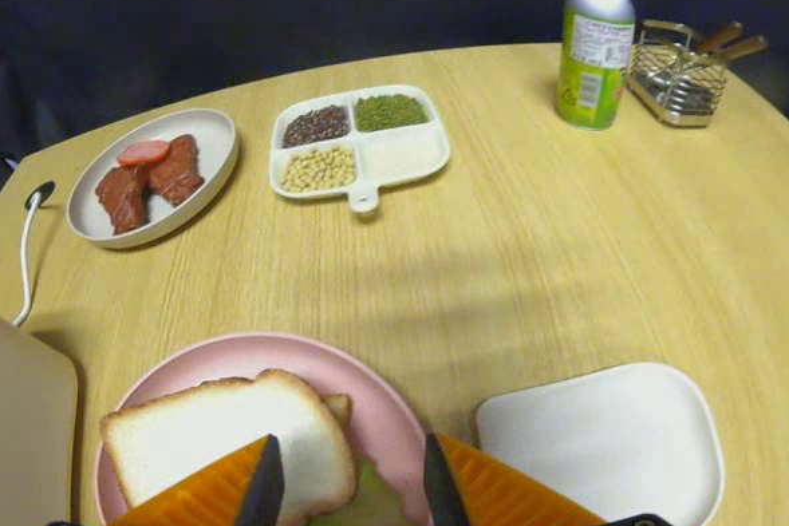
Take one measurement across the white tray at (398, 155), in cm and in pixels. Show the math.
Physical span ≈ 17.0 cm
Edge pixels: (268, 169), (445, 134)
Span in the image = √((445 - 268)² + (169 - 134)²) = 180 px
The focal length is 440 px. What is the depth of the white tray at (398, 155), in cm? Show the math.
Distance from the camera = focal length · physical span / span in the image = 440 · 17.0 / 180 = 41.6 cm
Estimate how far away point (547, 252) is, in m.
0.298
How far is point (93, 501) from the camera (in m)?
0.227
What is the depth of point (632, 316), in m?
0.251
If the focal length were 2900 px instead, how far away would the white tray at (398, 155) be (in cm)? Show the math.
Distance from the camera = focal length · physical span / span in the image = 2900 · 17.0 / 180 = 273.9 cm
